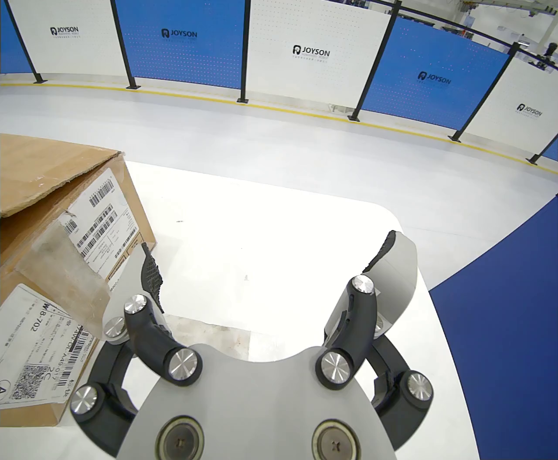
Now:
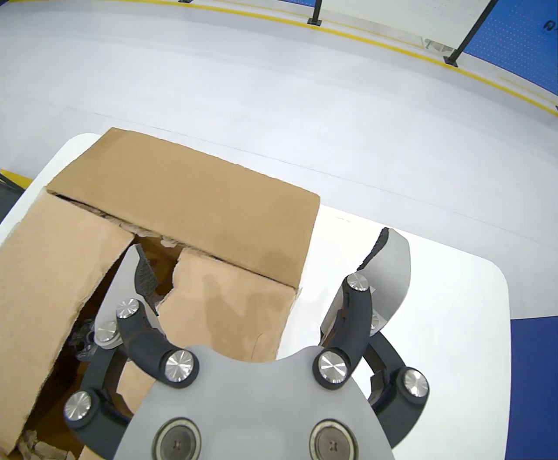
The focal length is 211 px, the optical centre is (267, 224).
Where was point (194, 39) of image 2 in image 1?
[136, 115]
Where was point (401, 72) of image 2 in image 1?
[316, 129]
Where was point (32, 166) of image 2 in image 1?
out of view
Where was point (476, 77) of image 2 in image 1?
[377, 126]
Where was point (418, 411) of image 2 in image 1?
on the gripper
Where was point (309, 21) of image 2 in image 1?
[238, 100]
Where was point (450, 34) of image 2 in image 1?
[348, 98]
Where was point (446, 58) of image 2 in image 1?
[350, 116]
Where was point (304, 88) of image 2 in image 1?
[236, 145]
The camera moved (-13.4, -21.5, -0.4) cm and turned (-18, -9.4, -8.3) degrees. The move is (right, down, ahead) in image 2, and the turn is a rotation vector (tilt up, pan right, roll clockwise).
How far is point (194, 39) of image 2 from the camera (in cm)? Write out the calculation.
Same point in image 1: (136, 115)
Lens distortion: too large to triangulate
Depth ≈ 177.5 cm
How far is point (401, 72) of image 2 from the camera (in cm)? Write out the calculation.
Same point in image 1: (316, 129)
Lens distortion: too large to triangulate
Depth ≈ 175.1 cm
